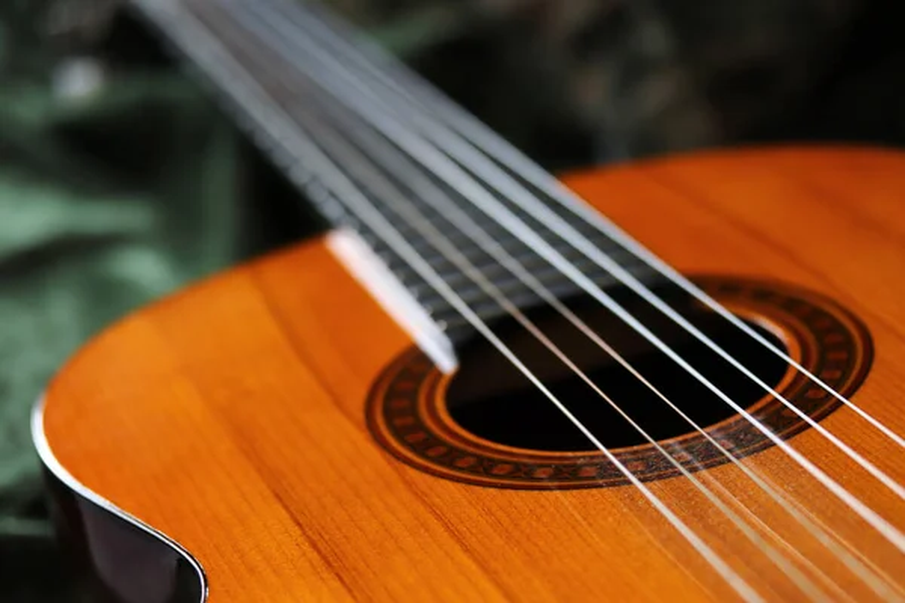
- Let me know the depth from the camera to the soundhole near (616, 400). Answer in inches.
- ~17.2 in
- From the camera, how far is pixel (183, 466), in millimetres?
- ~445 mm
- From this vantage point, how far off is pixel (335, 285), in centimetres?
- ~53.5 cm
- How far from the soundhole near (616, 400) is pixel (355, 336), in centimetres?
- ~9.2 cm
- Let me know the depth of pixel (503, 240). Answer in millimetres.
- ~540 mm
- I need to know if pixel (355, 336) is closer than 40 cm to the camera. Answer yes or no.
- No
